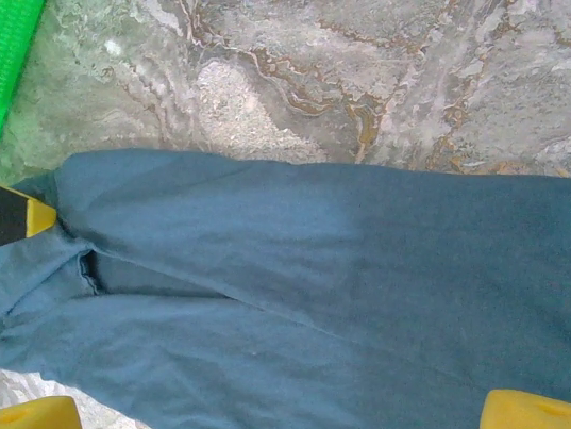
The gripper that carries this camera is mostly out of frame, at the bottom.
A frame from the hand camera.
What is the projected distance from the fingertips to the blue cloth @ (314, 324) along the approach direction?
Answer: 14.4 centimetres more.
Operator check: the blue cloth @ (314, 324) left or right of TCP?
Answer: From what I can see, right.
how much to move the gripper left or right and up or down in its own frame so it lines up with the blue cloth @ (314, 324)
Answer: Move the gripper 2.2 centimetres to the right and 7.5 centimetres down.
